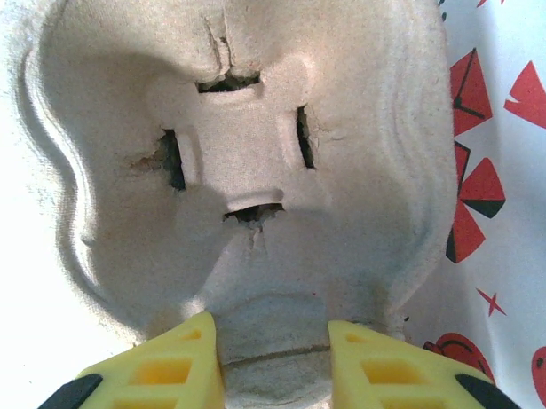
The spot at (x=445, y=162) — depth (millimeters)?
90 millimeters.
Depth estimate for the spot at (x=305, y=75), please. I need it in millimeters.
104 millimeters.
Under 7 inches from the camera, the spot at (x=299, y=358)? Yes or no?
Yes.
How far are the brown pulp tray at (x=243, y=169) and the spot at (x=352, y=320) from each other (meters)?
0.057 meters.
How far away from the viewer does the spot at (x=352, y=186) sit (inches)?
4.0 inches.
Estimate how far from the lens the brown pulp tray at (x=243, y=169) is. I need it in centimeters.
11.3 centimeters.
